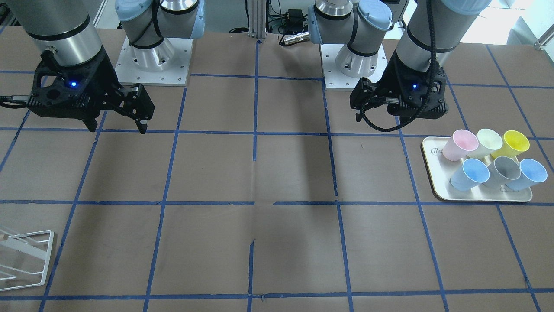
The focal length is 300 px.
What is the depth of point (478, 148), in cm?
90.0
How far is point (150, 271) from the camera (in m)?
0.750
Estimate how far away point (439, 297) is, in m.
0.750
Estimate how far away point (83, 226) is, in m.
0.799
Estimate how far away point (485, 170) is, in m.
0.854
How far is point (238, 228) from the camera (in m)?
0.820
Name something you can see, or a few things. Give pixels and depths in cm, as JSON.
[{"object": "aluminium frame post", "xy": [257, 8], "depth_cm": 109.0}, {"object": "white wire cup rack", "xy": [24, 258], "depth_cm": 74.4}, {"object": "yellow cup", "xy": [514, 142], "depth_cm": 93.4}, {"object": "pink cup", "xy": [462, 141], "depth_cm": 93.4}]
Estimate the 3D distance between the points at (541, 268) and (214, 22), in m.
2.310
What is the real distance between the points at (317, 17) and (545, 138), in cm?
86.3
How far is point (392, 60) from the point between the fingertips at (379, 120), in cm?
15.6
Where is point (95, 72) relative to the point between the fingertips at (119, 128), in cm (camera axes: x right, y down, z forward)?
3.9, -6.5, -13.9
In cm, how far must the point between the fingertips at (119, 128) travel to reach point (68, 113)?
16.8
